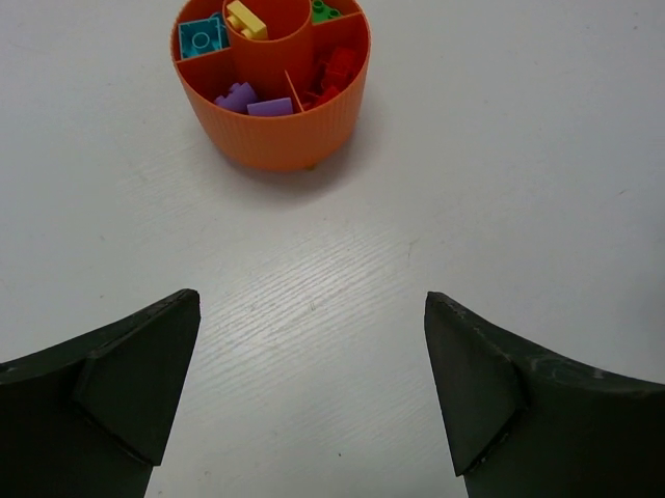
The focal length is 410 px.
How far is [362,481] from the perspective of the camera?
11.48 inches

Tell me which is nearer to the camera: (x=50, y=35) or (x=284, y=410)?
(x=284, y=410)

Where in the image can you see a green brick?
(323, 11)

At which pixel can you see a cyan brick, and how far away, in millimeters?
(203, 38), 310 millimeters

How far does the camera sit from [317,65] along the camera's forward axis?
32.3 cm

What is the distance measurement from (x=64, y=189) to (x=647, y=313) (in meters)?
0.51

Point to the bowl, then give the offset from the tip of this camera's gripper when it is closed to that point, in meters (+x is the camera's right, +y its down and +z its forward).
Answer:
(274, 134), offset (-0.031, -0.104, 0.151)

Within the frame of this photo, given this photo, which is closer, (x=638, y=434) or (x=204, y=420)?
(x=638, y=434)

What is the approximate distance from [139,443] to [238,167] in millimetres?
299

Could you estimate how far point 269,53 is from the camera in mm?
282

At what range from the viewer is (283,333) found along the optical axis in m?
0.33

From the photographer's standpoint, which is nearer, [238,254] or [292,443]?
[292,443]

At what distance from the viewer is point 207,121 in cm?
30.3

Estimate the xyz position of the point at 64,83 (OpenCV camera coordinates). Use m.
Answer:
(-0.258, -0.169, 0.401)

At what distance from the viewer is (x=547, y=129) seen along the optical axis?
0.39m

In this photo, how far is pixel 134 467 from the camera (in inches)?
4.00

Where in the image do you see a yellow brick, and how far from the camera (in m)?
(247, 20), 0.271 m

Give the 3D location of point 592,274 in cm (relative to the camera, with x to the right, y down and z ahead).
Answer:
(22.9, 1.8, 34.5)

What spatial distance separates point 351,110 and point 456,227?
135mm

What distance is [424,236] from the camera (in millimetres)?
354
